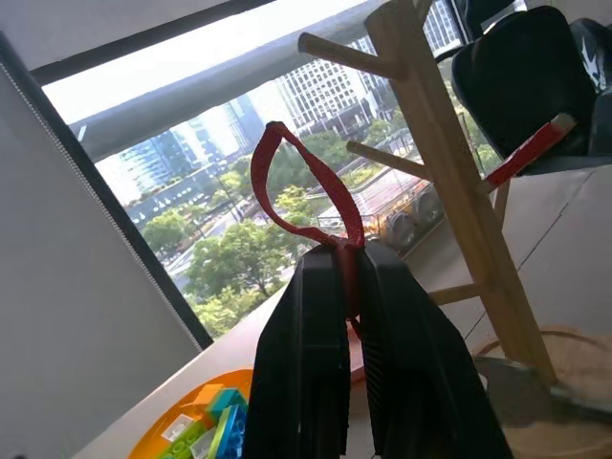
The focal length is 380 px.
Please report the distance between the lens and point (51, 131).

From the viewpoint of this photo, point (51, 131) is 0.813 meters away.

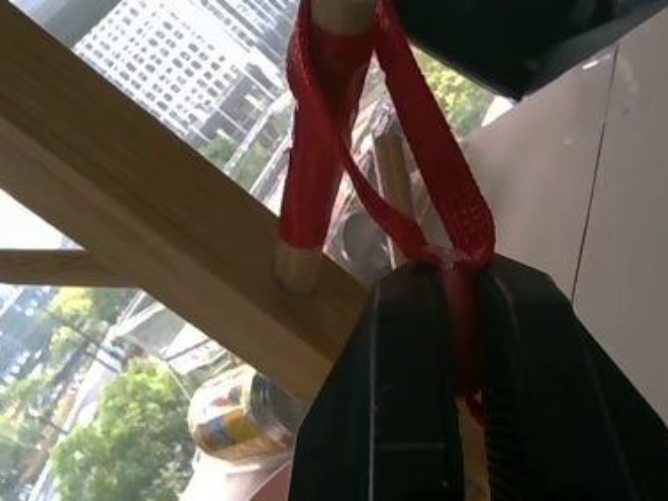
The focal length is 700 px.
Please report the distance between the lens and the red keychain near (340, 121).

From the viewpoint of this photo, the red keychain near (340, 121) is 0.098 meters away.

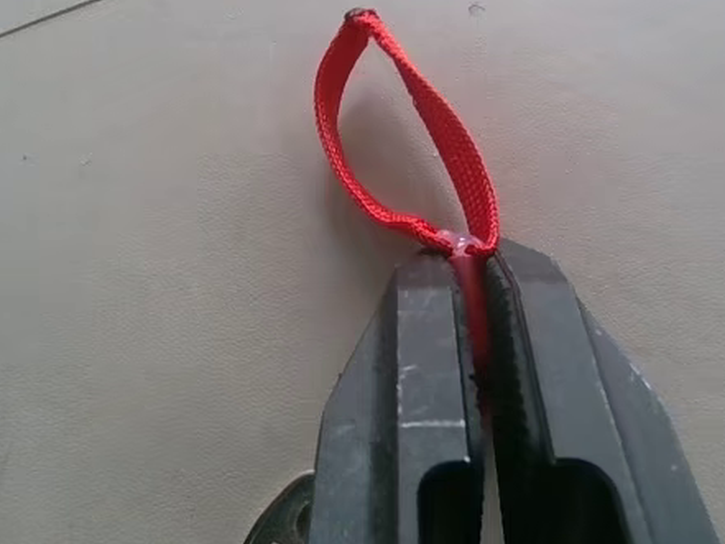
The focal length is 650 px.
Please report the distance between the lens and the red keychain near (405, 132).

From the viewpoint of this photo, the red keychain near (405, 132) is 0.120 meters away.

